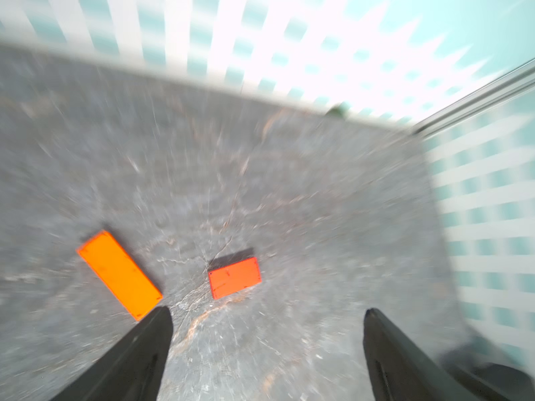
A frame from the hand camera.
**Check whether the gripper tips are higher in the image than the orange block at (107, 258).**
no

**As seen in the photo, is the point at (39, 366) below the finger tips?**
yes

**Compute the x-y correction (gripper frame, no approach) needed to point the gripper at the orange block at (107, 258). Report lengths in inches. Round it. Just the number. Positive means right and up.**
-7, -3

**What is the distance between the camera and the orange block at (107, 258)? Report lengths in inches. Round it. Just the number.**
9

